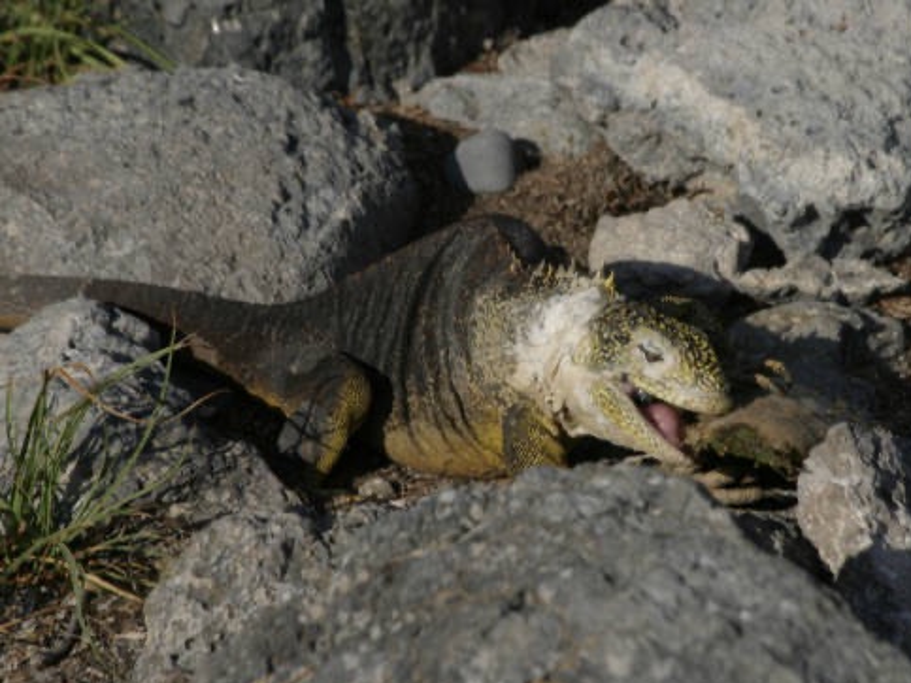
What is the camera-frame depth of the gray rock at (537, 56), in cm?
645.7
